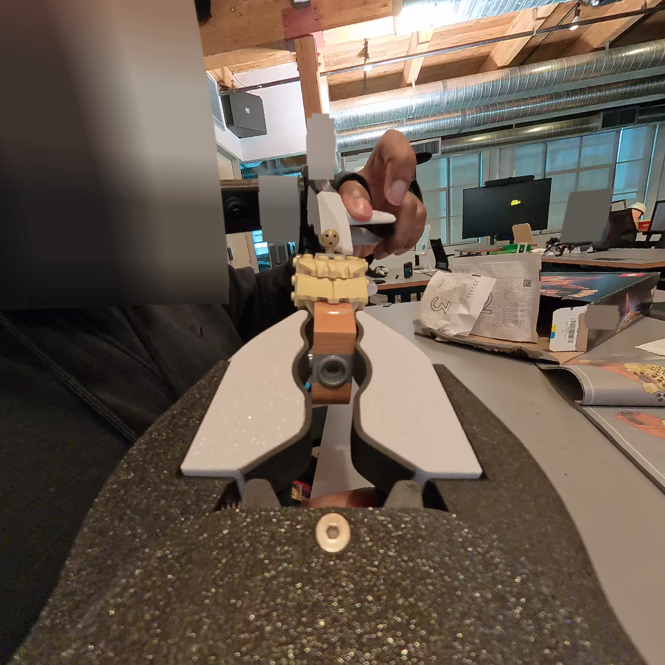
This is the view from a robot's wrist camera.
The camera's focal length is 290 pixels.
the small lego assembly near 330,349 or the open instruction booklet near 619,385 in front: The small lego assembly.
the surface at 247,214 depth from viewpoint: 0.26 m.
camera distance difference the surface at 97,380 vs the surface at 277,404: 0.07 m.
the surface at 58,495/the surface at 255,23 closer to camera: The surface at 58,495.
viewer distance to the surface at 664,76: 4.15 m.
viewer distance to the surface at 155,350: 0.19 m.
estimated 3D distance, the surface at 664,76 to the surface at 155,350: 7.29 m.
